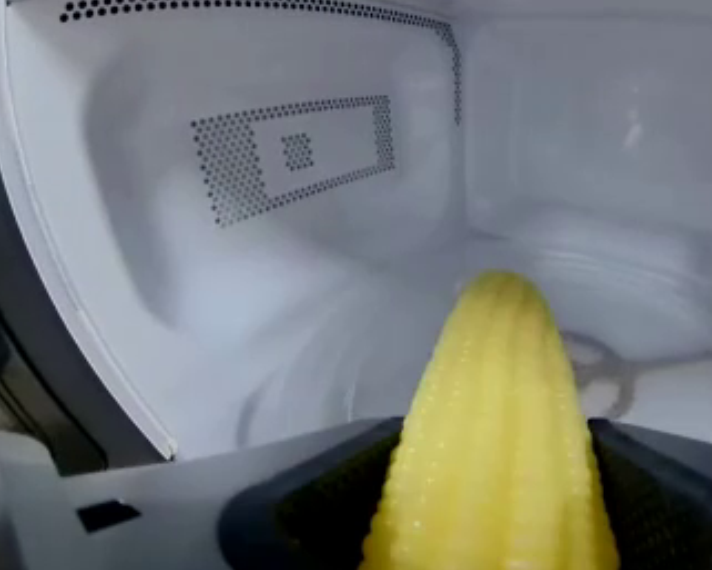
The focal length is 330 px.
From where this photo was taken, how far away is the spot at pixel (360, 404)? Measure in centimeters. It's roughly 15.1 cm from the lens.
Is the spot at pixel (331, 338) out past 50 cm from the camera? No
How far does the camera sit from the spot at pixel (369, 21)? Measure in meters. About 0.175 m from the camera.
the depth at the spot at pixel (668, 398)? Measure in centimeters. 10.2 cm.
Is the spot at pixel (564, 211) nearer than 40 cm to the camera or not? Yes
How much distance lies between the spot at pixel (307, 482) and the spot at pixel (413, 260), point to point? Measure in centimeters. Around 19.1 cm.
